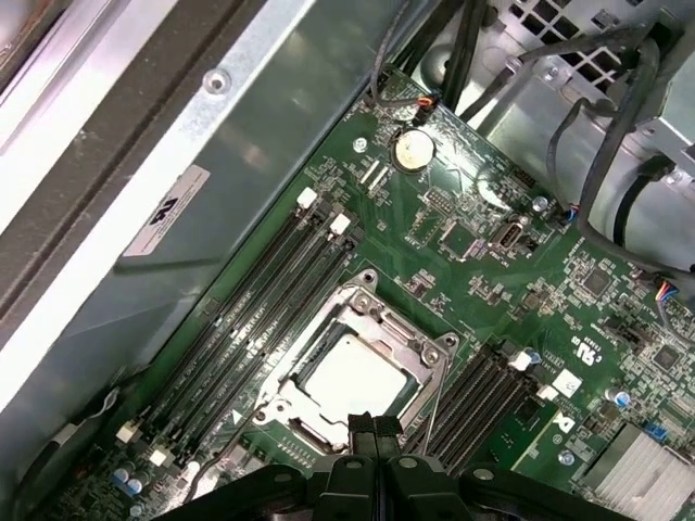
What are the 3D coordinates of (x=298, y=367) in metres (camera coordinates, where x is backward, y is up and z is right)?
(-0.227, -0.054, -0.026)

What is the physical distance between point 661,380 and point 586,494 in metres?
0.076

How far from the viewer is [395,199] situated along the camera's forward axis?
0.228 meters

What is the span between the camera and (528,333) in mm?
234

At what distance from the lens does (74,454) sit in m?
0.217

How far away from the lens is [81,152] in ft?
0.247

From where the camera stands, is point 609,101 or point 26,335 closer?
point 26,335

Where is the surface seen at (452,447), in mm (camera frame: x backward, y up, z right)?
(-231, -98, 57)

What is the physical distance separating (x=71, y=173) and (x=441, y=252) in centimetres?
18.4

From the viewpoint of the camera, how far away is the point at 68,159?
0.247 feet

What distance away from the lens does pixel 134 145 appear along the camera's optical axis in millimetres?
77

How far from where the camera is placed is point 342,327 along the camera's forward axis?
0.225 meters

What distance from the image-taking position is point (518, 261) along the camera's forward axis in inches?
9.12

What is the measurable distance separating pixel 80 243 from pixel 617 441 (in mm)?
271

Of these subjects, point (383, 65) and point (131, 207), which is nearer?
point (131, 207)

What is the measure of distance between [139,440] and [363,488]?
6.40 inches

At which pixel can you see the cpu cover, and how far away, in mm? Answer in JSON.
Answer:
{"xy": [404, 350], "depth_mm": 224}

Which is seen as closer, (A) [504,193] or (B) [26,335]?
(B) [26,335]
